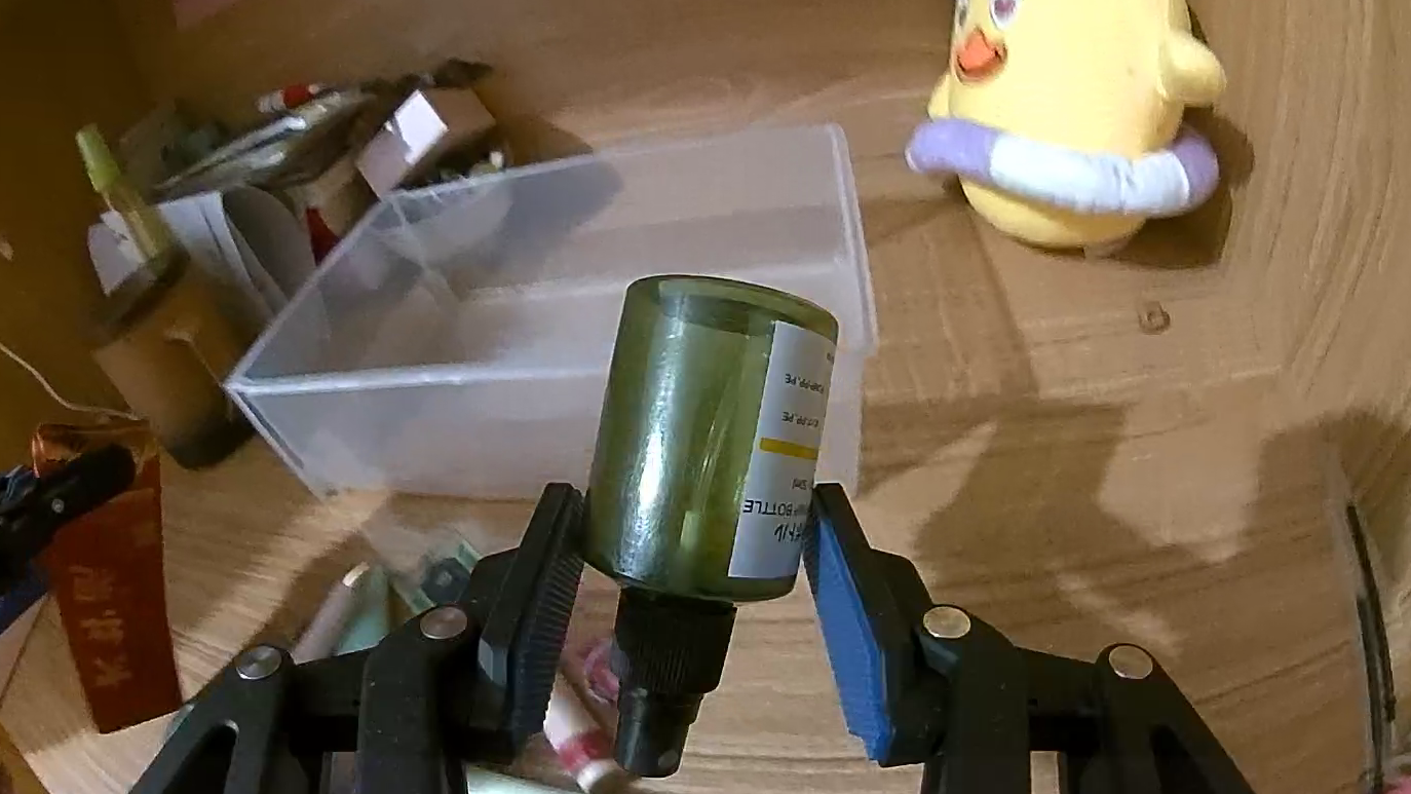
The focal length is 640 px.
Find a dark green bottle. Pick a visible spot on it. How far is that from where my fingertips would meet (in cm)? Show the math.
Where the fingertips would meet: pixel (693, 520), depth ≈ 12.9 cm
Dark green bottle: pixel (719, 375), depth ≈ 9.7 cm
Forward = object depth - fingertip depth = 9.7 - 12.9 = -3.2 cm
Right of the fingertips ≈ 0.4 cm
Down from the fingertips ≈ -3.2 cm
Distance = √(forward² + right² + down²) = √((-3.2)² + 0.4² + (-3.2)²) = 4.5 cm
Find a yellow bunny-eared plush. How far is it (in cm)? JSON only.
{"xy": [1072, 46], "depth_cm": 20.7}
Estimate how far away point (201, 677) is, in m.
0.193
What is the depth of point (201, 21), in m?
0.362
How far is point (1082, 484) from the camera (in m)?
0.192
